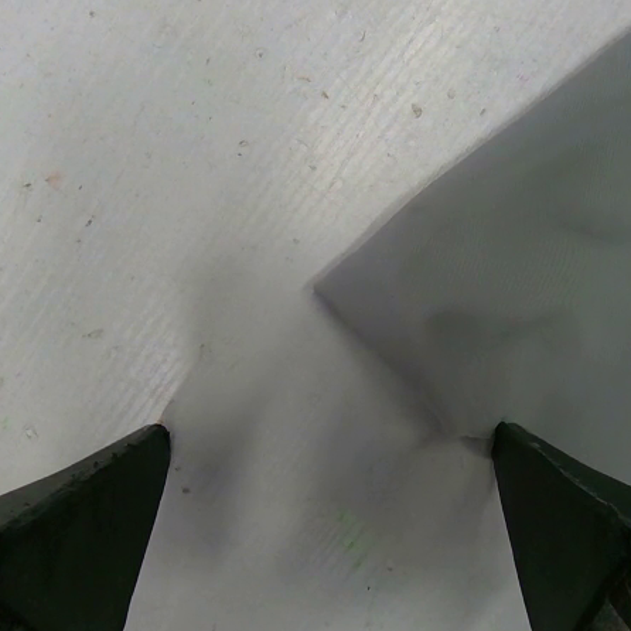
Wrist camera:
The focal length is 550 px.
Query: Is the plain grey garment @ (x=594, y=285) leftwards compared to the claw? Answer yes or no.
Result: No
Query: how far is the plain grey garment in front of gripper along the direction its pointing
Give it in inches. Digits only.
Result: 1.0
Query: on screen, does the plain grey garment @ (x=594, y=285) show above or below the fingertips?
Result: Above
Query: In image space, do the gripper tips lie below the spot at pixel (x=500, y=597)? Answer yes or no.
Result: No
